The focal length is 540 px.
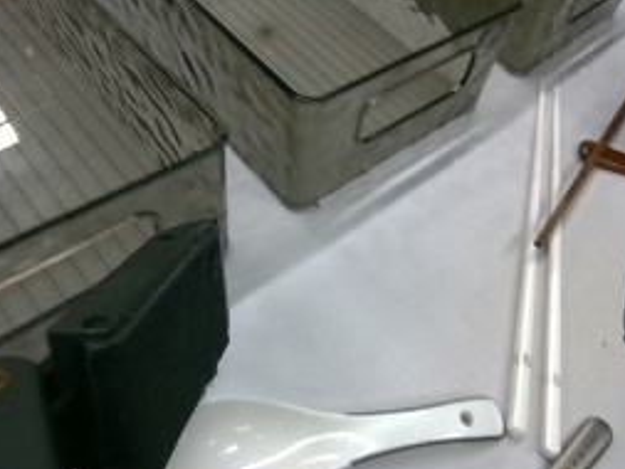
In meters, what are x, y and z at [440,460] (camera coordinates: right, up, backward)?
(0.052, -0.091, -0.214)

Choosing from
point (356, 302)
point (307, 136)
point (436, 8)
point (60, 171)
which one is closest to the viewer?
point (307, 136)

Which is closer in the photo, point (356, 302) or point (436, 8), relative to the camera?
point (356, 302)

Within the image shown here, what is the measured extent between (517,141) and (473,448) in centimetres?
18.8

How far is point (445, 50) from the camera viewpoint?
24.8cm

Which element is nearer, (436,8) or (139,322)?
(139,322)

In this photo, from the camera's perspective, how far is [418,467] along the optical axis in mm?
212

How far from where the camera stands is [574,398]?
23.1 cm

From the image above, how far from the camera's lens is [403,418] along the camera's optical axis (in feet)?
0.693

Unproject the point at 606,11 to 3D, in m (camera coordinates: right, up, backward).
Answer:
(0.232, 0.177, -0.388)

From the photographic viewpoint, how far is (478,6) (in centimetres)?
29.3

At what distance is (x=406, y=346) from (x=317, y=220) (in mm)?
78

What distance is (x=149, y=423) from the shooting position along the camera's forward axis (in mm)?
76

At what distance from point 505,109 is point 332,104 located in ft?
0.546

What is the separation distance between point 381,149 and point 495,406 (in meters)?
0.140

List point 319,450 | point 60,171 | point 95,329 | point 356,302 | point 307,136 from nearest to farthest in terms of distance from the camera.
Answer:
point 95,329
point 319,450
point 307,136
point 356,302
point 60,171

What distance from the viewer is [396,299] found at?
25.3 centimetres

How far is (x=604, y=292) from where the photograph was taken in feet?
0.862

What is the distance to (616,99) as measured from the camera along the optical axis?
1.155ft

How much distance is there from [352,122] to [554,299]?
133 millimetres

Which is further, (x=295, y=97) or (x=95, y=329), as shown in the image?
(x=295, y=97)

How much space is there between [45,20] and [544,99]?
1.015 feet

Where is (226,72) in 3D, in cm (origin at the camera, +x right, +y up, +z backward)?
(-4.0, 7.6, -25.5)
